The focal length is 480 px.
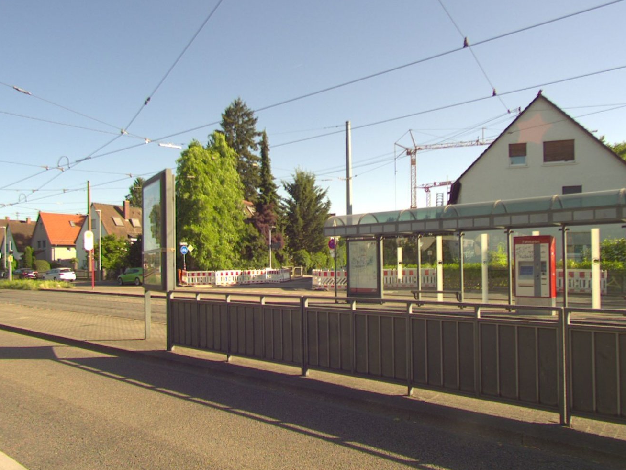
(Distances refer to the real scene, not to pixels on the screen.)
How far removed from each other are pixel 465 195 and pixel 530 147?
4.73 metres

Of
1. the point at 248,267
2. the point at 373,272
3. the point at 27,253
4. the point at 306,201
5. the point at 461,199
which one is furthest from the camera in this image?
the point at 27,253

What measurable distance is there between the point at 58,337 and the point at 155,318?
370 cm

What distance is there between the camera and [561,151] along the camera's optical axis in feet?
98.0

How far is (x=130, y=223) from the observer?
219ft

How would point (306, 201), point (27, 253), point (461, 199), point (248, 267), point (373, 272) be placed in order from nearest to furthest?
point (373, 272) < point (461, 199) < point (248, 267) < point (306, 201) < point (27, 253)

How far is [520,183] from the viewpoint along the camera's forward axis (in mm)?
30273

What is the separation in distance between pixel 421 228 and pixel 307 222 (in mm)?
44870

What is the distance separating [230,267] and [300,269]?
12.8 metres

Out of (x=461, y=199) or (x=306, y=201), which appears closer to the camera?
(x=461, y=199)

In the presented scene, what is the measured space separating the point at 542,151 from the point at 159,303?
24.3 meters

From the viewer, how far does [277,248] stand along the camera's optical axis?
41811 millimetres

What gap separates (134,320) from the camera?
12656 millimetres

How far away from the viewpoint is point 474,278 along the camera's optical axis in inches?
952

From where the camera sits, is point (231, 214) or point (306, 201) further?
point (306, 201)

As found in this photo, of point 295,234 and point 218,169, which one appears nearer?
point 218,169

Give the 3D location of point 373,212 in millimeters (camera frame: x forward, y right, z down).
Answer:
(15244, 1916, -678)

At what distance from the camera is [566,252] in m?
12.5

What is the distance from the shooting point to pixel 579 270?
67.3ft

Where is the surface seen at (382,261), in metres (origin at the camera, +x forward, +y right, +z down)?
(15.93, 2.28, 0.87)

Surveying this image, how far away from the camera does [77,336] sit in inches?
371

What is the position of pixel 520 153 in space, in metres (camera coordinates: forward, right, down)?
(30.44, 12.91, -4.91)

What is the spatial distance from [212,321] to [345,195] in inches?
968
